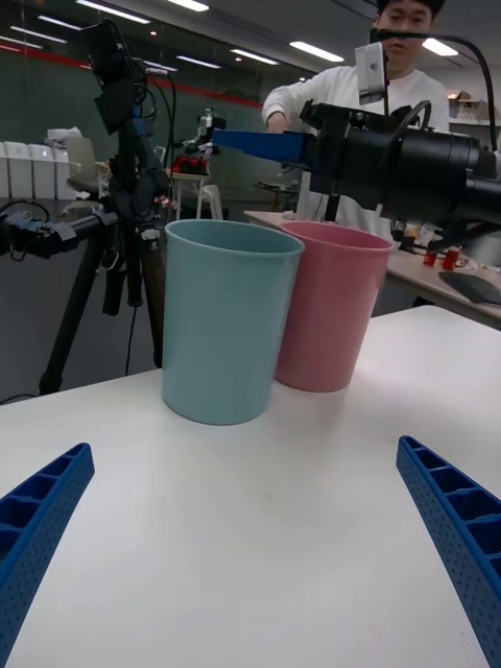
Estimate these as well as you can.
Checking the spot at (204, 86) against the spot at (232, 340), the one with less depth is the spot at (232, 340).
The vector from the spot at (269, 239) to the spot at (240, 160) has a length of 569.3 centimeters.
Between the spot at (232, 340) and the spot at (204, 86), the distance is 571.0 centimeters.
